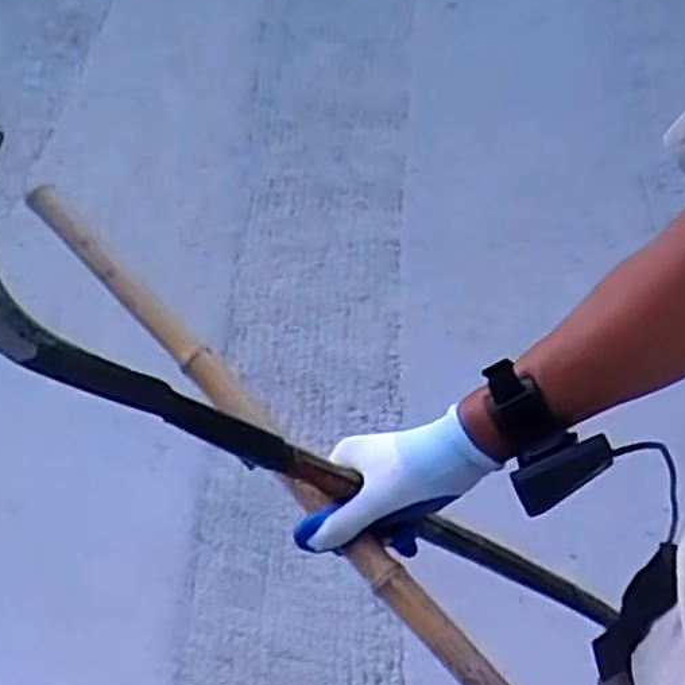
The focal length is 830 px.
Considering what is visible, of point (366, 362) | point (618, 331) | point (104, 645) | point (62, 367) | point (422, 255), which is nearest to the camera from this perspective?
point (62, 367)

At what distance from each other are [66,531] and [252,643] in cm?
36.1

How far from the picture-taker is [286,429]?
1.529 metres

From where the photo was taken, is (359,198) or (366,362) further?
(359,198)

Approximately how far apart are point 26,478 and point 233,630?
0.445m

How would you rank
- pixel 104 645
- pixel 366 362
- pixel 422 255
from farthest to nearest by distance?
pixel 422 255 → pixel 366 362 → pixel 104 645

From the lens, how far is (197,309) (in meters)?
1.677

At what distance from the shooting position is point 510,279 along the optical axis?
69.95 inches

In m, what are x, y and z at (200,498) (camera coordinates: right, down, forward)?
(-0.242, 0.265, 1.415)

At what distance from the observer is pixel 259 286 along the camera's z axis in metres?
1.749

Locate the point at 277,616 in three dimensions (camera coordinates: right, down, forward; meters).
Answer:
(-0.105, 0.440, 1.328)

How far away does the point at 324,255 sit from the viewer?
1811 millimetres

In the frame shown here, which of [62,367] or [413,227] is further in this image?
[413,227]

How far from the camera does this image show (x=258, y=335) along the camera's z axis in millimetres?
1667

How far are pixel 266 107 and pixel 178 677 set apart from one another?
1348mm

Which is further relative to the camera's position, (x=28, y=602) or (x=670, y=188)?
(x=670, y=188)

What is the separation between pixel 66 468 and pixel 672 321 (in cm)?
114.2

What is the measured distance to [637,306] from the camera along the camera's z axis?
50.8 cm

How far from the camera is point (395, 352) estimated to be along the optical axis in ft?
5.377

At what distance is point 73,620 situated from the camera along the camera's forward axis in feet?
4.388

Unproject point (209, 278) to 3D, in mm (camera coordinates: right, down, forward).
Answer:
(-277, -134, 1743)

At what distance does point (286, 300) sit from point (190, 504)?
50.3 cm

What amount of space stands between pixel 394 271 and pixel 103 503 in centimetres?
76.5
